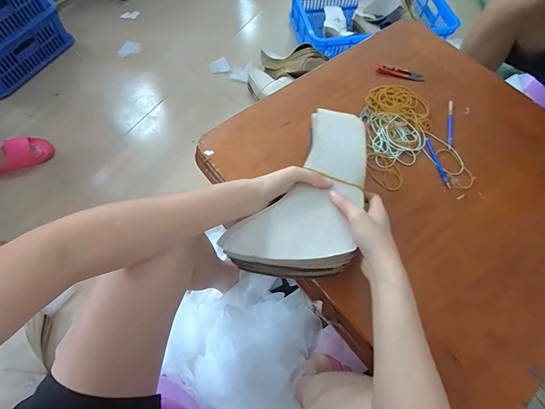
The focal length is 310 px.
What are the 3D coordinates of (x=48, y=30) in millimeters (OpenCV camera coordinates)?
(-851, -662, 1187)

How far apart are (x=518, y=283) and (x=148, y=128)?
1113mm

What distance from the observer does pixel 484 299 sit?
1.503 feet

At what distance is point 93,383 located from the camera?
419 mm

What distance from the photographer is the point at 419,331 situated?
31.1 centimetres

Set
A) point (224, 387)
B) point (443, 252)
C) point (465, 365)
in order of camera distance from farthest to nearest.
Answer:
point (224, 387)
point (443, 252)
point (465, 365)

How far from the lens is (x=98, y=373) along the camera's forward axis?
424 mm

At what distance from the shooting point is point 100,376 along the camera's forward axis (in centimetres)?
42.5

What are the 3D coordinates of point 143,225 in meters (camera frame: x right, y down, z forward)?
(-0.139, 0.022, 0.336)

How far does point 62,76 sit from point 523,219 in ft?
4.904

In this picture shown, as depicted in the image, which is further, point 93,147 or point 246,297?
point 93,147

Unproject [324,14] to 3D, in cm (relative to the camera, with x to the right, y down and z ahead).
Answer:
(22.7, -83.3, 136.7)

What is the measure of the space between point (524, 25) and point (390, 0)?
0.663 meters

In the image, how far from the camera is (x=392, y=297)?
32.4cm

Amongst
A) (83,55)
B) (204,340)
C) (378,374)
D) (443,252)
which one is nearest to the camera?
(378,374)

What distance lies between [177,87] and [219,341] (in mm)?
960

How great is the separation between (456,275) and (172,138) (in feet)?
3.226

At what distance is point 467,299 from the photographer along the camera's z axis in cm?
46.0

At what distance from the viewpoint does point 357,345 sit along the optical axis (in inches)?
16.78

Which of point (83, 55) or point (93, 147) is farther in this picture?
point (83, 55)

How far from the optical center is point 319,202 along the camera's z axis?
16.02 inches

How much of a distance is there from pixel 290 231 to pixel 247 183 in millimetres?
82

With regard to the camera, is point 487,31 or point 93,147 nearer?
point 487,31
